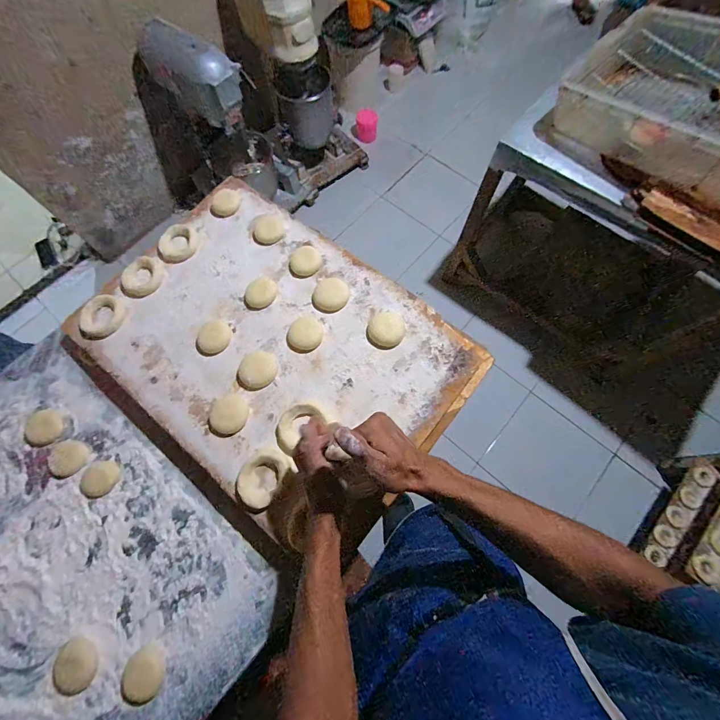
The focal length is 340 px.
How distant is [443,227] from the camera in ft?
5.475

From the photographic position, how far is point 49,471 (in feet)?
1.773

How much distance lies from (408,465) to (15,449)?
2.103ft

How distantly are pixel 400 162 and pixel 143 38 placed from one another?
4.078 ft

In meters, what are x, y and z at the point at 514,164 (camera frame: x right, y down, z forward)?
(0.468, -0.594, 1.029)

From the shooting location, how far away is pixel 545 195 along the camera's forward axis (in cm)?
102.3

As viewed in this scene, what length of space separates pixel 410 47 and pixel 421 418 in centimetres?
263.8

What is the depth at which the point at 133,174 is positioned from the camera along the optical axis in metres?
1.596

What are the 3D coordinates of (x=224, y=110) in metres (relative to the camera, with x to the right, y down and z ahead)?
(-0.500, -0.922, 1.253)

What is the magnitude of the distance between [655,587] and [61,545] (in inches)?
29.20

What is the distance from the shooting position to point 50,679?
0.453 meters

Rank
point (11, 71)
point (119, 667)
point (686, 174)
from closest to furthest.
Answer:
1. point (119, 667)
2. point (686, 174)
3. point (11, 71)

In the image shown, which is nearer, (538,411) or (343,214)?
(538,411)

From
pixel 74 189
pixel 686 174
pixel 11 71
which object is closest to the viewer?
pixel 686 174

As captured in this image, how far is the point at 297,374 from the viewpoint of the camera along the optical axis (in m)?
0.529

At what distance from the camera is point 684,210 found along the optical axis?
84.3cm

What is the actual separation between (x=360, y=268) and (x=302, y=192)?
140.2 cm

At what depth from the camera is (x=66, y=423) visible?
1.851 ft

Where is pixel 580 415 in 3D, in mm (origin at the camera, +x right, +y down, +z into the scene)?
(929, 233, 1428)

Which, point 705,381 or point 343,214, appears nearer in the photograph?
point 705,381

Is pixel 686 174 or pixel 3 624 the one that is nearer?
pixel 3 624

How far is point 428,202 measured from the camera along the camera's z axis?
5.787ft

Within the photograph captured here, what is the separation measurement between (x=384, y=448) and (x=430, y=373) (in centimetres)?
20.0
